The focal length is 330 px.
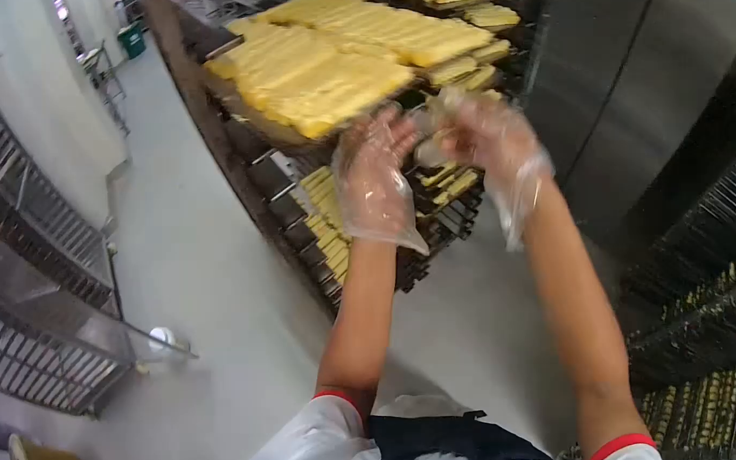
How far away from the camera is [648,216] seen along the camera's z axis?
1.167m

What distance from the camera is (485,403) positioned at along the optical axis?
160.0cm

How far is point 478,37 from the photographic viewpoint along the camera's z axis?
378 millimetres

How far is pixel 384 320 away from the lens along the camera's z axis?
397mm

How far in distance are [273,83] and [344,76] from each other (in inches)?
3.41

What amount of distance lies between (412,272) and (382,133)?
3.423 feet

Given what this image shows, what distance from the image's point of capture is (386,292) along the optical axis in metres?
0.377

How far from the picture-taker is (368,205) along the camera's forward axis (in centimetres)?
32.8

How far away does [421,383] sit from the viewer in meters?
1.698

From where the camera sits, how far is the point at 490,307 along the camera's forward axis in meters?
2.141

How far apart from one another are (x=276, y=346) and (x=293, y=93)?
1.652 m

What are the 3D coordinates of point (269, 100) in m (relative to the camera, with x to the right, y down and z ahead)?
(-0.112, -0.140, 0.335)

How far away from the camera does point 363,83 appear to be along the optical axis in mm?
325

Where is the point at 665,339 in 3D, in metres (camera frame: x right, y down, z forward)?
(1.095, 0.424, 0.821)

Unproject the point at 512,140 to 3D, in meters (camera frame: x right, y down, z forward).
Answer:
(0.135, -0.086, 0.287)

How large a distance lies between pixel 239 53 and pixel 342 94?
0.778 feet
